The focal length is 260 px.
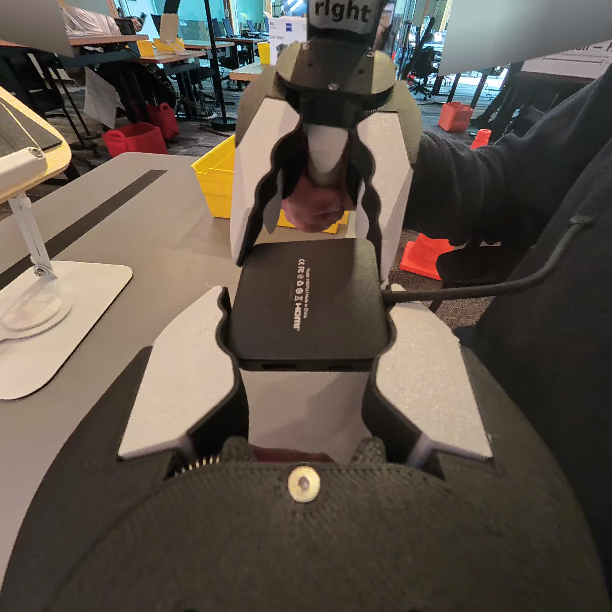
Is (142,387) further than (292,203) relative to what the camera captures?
No

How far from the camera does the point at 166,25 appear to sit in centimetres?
262.1

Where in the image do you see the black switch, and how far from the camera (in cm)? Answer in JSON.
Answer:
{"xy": [308, 304], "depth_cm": 10.3}

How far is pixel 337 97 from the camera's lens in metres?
0.147

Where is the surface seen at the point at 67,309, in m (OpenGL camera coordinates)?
(-0.329, -0.005, -0.354)

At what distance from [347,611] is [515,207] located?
0.408 m

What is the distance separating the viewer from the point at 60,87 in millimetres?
3067

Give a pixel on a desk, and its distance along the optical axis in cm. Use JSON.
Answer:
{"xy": [159, 231], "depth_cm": 50.3}

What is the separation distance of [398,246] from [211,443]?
1.828m

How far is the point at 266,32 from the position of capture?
190.63 inches

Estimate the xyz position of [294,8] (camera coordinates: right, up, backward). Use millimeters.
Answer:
(-112, 2948, -2544)

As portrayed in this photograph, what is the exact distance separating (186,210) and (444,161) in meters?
0.506

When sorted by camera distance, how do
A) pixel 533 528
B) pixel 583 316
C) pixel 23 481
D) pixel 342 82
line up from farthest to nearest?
pixel 23 481
pixel 583 316
pixel 342 82
pixel 533 528

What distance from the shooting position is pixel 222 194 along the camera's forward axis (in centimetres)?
49.1

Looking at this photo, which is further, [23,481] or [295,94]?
[23,481]

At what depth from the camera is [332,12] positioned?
0.489ft

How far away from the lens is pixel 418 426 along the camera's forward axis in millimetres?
63

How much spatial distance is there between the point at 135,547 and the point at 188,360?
0.046 m

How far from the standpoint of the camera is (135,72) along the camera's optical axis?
8.176ft
